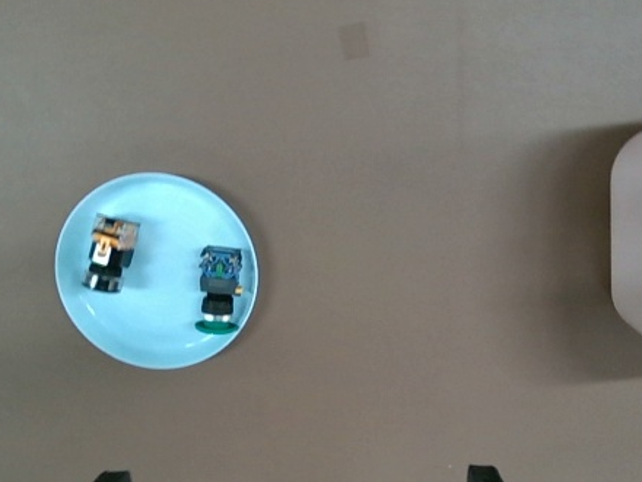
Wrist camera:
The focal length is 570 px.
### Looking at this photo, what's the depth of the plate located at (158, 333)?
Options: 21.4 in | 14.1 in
21.4 in

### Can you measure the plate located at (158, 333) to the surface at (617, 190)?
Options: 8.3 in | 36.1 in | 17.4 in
17.4 in

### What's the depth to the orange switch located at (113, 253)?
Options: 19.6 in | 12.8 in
19.6 in

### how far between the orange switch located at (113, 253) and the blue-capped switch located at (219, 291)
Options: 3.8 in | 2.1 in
3.8 in

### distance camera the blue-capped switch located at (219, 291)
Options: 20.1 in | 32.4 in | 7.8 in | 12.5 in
20.1 in

